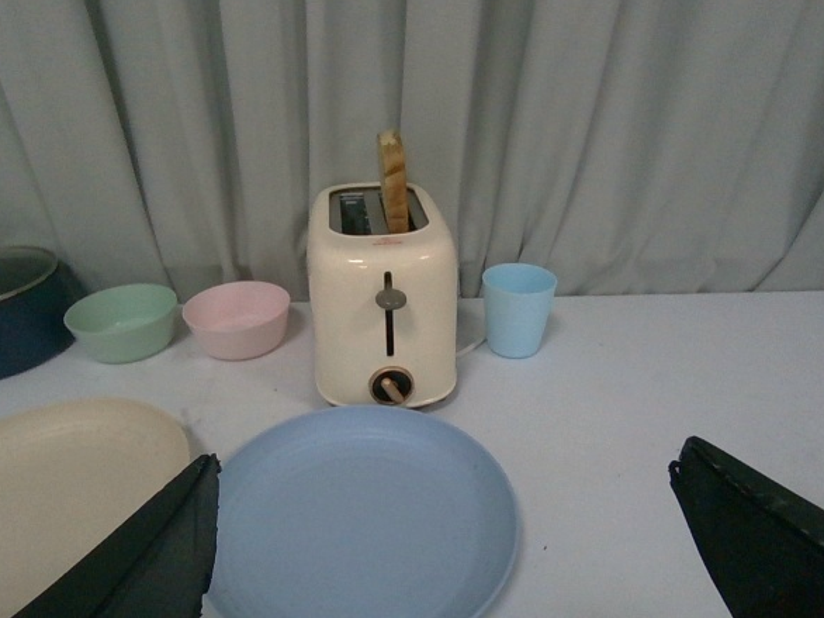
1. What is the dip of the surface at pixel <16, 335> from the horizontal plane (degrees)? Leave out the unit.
86
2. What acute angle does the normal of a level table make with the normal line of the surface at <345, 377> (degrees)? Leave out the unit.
88
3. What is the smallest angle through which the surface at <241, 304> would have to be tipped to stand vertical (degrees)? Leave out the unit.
26
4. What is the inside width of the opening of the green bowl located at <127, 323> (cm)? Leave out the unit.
11
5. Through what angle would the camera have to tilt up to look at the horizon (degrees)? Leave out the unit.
27
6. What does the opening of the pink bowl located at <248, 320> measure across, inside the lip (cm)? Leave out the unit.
11
